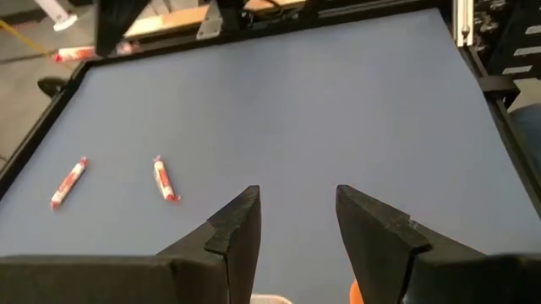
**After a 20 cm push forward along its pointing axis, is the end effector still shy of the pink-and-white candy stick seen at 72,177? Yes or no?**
Yes

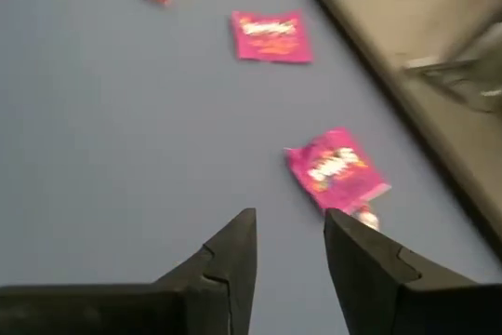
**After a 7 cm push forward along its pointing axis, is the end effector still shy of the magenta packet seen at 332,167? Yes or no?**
Yes

